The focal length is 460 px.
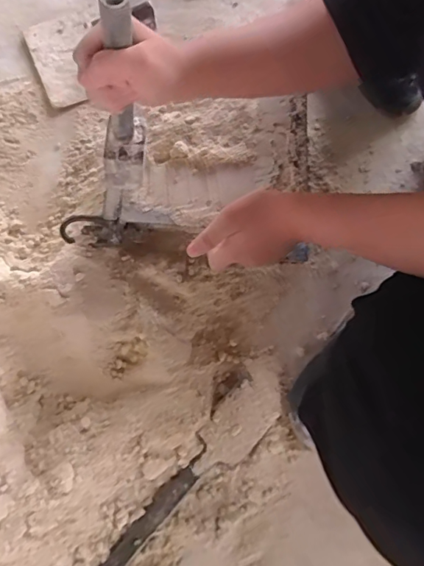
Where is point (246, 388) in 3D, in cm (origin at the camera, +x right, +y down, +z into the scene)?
(4.2, 12.4, 61.6)

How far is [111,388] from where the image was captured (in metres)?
0.596

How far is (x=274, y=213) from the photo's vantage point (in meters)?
0.415

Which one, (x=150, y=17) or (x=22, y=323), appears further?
(x=150, y=17)

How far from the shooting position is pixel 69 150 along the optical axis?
66.2 centimetres

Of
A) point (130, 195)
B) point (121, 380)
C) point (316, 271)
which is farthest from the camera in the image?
point (316, 271)

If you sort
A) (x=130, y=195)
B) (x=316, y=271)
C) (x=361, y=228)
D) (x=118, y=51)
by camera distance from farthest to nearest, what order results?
(x=316, y=271) > (x=130, y=195) > (x=361, y=228) > (x=118, y=51)

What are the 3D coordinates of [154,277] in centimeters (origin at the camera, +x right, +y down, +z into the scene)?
(-7.5, -1.1, 60.2)

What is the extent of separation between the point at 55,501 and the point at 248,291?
327 mm

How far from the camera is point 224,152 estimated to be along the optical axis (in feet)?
1.774

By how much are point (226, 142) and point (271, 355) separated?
0.284 meters

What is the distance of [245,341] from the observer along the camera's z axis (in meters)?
0.642

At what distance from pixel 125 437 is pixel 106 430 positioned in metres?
0.023

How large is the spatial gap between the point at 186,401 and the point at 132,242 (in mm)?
208

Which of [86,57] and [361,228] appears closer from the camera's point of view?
[86,57]

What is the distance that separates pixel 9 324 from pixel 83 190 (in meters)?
0.206

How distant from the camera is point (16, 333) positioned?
0.574 m

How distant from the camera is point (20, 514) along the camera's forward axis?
524mm

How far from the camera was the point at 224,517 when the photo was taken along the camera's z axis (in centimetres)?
60.7

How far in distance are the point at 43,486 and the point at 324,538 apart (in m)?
0.329

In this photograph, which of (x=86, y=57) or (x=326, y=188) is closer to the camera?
(x=86, y=57)

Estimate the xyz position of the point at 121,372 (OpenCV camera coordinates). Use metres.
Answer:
(-0.113, 0.106, 0.598)

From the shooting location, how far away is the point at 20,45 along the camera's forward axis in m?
0.688
